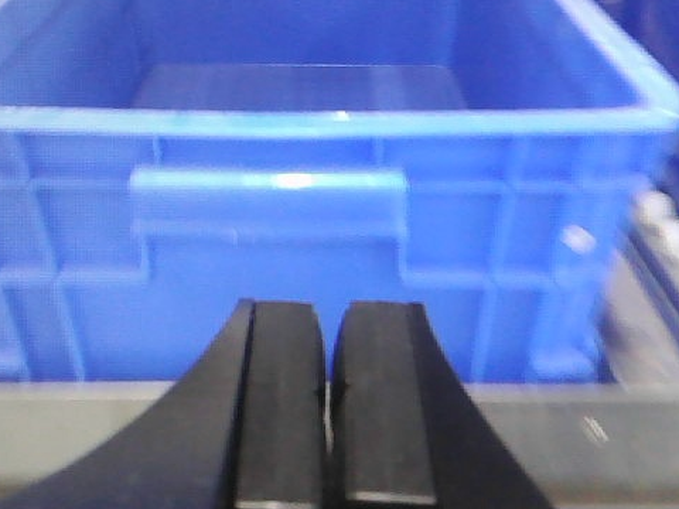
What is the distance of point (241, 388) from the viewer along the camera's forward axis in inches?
3.75

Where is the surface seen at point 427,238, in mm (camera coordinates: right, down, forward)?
(37, -7, 293)

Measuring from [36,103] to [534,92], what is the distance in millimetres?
288

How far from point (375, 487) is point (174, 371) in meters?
0.271

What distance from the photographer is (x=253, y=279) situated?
29.9 centimetres

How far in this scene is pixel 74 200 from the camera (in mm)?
274

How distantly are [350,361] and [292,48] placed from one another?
579 millimetres

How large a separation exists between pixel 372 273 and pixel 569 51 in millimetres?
160

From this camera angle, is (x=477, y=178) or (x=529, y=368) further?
(x=529, y=368)

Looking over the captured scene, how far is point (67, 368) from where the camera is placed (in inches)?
13.23

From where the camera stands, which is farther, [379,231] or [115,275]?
[115,275]

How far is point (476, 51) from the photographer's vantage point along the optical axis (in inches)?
21.43

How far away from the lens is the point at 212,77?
2.073 feet

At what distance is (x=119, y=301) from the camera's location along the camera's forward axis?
308 millimetres

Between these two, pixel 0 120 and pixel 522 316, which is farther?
pixel 522 316

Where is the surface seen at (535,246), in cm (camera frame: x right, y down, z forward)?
(8.2, -0.4, 30.0)

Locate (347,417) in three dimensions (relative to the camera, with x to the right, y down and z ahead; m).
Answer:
(0.001, 0.021, 0.091)

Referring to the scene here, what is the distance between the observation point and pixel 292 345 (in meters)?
0.110

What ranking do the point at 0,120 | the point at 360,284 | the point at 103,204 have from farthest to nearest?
the point at 360,284
the point at 103,204
the point at 0,120

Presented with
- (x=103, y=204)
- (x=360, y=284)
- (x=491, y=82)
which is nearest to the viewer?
(x=103, y=204)

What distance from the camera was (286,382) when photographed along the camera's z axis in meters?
0.101

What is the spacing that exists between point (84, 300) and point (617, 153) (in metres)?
0.231

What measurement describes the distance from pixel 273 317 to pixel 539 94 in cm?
32.6
